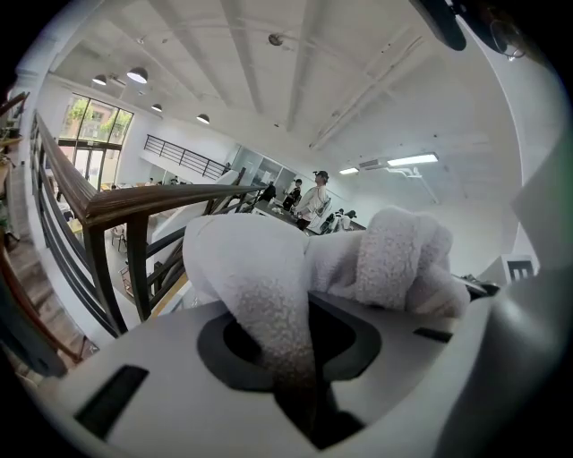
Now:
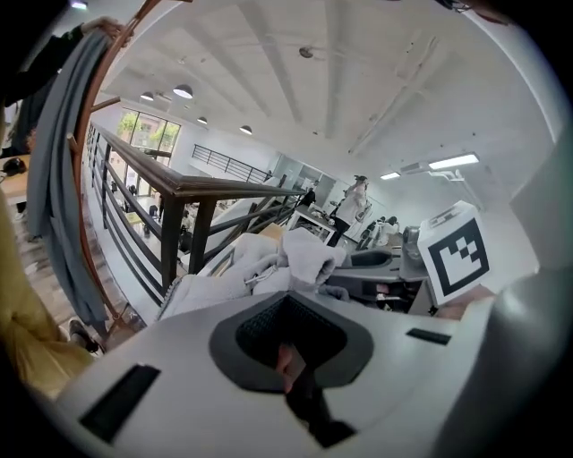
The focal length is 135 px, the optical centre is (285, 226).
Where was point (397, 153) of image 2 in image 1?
[357, 149]
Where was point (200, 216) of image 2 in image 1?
[132, 236]
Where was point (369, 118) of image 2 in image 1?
[332, 114]
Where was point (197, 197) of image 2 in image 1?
[118, 219]
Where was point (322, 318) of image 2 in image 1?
on the gripper
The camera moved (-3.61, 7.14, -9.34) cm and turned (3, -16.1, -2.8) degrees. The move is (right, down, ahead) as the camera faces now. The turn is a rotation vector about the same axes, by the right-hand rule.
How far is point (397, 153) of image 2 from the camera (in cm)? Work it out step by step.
Same point in image 1: (357, 149)
Lens distortion: too large to triangulate
Estimated depth ≈ 306.1 cm
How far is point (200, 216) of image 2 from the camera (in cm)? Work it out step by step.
Same point in image 1: (132, 236)
Lens distortion: too large to triangulate
Estimated depth ≈ 47.4 cm
